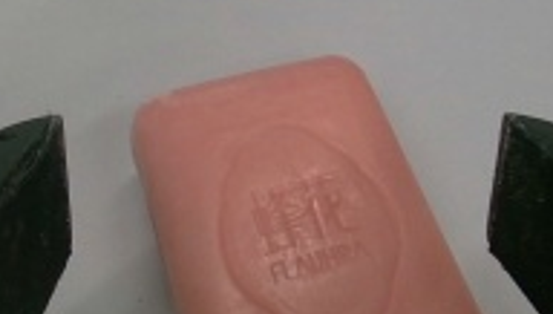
Prompt: Can the camera see the soap right now? Write 1 for yes and 0 for no.
Response: 1

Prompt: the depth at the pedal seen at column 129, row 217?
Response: I don't see the pedal anywhere in the frame.

Prompt: How far is point column 119, row 177 located from point column 537, row 298?
Response: It comes to 9.2 cm.

